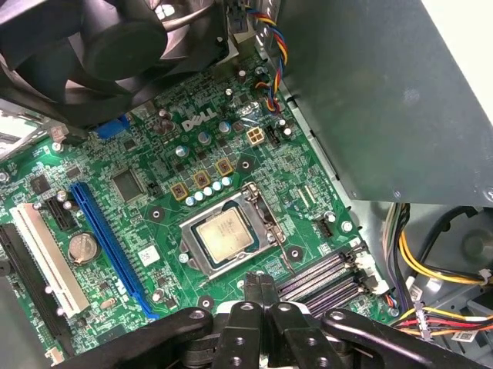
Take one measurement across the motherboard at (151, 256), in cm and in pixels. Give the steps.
Real span ≈ 24.6 cm
Edges: (25, 311), (330, 181)
Span in the image = √((330 - 25)² + (311 - 181)²) = 332 px
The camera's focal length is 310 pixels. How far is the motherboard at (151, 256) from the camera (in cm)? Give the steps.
Depth = focal length × real span / span in the image = 310 × 24.6 / 332 = 23.0 cm
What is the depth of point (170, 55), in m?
0.166
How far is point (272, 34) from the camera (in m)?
0.211
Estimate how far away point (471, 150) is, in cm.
9.9
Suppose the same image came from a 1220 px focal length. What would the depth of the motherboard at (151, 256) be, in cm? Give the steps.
Depth = focal length × real span / span in the image = 1220 × 24.6 / 332 = 90.4 cm
